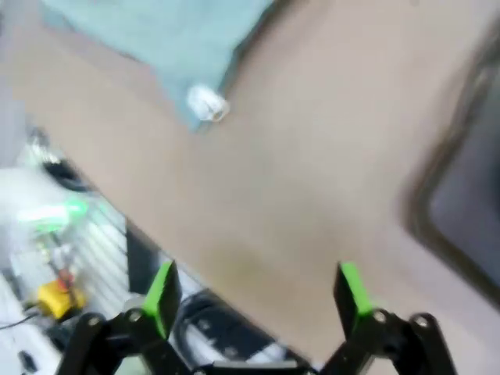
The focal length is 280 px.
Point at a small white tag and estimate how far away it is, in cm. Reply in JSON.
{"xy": [206, 103], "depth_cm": 22.9}
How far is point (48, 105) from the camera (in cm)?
31.7
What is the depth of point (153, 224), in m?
0.280
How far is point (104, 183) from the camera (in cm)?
29.3
